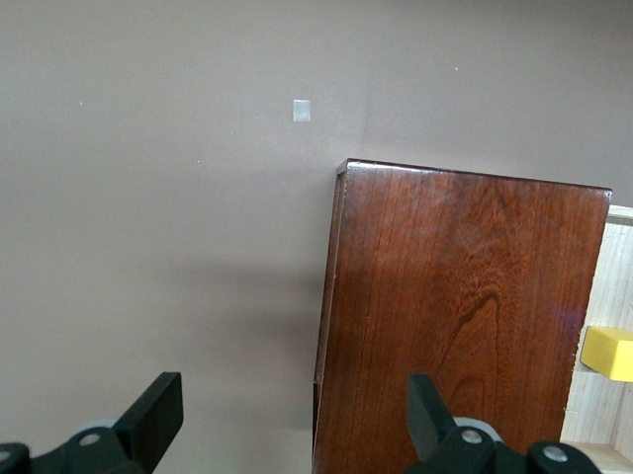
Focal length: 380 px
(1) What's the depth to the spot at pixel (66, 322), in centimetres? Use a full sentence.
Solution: From where the picture was taken, the spot at pixel (66, 322) is about 58.8 centimetres away.
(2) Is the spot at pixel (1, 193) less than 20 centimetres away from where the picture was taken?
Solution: nope
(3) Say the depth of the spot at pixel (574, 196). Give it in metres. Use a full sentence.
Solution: The camera is separated from the spot at pixel (574, 196) by 0.365 metres.
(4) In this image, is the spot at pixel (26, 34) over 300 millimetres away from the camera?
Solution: yep
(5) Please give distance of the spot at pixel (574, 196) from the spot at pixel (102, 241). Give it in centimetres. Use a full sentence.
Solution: From the spot at pixel (574, 196) to the spot at pixel (102, 241) it is 60.7 centimetres.
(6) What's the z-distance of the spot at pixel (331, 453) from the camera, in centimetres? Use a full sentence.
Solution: The camera is separated from the spot at pixel (331, 453) by 39.7 centimetres.
